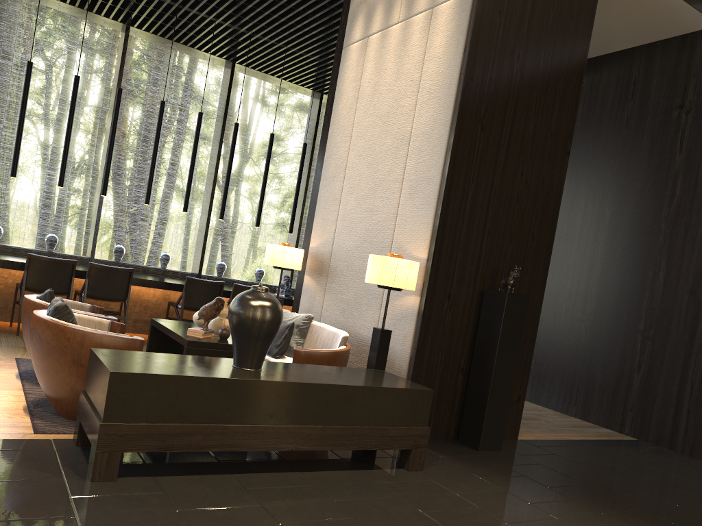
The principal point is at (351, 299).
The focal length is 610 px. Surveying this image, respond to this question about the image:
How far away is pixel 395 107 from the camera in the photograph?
5170mm

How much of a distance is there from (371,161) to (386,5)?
1444 millimetres

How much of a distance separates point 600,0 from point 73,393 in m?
5.80

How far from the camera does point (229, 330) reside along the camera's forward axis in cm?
448

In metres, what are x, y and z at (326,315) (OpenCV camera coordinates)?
(-0.23, 0.16, 5.71)

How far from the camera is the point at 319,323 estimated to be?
5297 mm

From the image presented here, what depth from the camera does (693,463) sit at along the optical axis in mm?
5420

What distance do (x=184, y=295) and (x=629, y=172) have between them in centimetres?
512

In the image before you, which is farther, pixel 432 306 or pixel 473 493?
pixel 432 306

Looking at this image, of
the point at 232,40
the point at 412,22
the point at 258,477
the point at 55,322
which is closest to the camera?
the point at 258,477

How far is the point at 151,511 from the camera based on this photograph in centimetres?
258

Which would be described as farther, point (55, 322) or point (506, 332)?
point (506, 332)

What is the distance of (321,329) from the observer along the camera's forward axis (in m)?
5.20

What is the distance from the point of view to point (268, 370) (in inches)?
137

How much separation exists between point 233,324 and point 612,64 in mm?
5850

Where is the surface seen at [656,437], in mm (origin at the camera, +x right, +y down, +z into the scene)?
(3011, 1366, 5983)

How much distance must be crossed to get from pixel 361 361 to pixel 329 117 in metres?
2.61

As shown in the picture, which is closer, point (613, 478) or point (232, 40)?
point (613, 478)

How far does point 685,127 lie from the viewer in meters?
6.13

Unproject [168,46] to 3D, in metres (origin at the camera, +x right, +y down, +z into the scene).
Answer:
(-2.53, -3.52, 8.44)

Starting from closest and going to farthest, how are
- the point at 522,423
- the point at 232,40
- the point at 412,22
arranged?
1. the point at 412,22
2. the point at 522,423
3. the point at 232,40

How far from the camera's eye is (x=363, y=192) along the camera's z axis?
5.43 m

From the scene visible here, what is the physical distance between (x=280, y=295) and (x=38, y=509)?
19.1 ft
